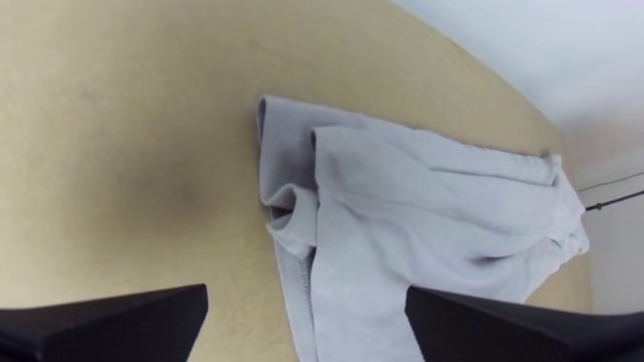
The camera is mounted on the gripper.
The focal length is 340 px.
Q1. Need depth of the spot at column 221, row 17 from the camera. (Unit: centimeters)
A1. Roughly 20.0 centimeters from the viewpoint.

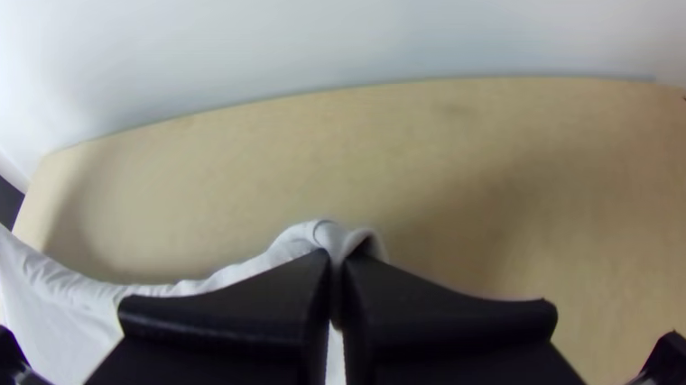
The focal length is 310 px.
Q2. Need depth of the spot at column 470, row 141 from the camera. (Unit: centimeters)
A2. Roughly 21.4 centimeters from the viewpoint.

